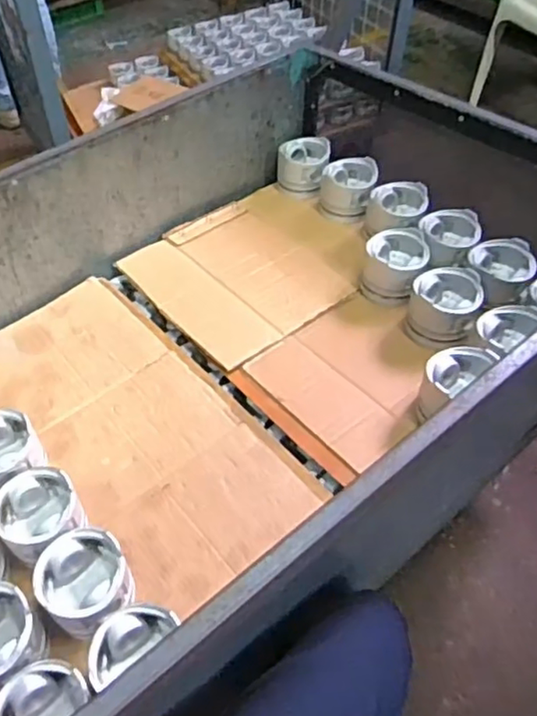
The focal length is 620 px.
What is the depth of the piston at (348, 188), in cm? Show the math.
Edge pixels: (349, 157), (349, 219)
True size ≈ 12.5 cm
Size in pixels = 219 − 157 = 62 px
Depth = focal length × true size / size in pixels = 620 × 12.5 / 62 = 125.0 cm
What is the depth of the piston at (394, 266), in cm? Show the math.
Edge pixels: (394, 228), (394, 303)
True size ≈ 13.1 cm
Size in pixels = 303 − 228 = 75 px
Depth = focal length × true size / size in pixels = 620 × 13.1 / 75 = 108.3 cm
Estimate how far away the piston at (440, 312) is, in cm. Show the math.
Edge pixels: (441, 267), (441, 346)
True size ≈ 12.9 cm
Size in pixels = 346 − 267 = 79 px
Depth = focal length × true size / size in pixels = 620 × 12.9 / 79 = 101.2 cm
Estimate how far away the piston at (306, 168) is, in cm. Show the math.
Edge pixels: (303, 136), (303, 194)
True size ≈ 12.3 cm
Size in pixels = 194 − 136 = 58 px
Depth = focal length × true size / size in pixels = 620 × 12.3 / 58 = 131.5 cm
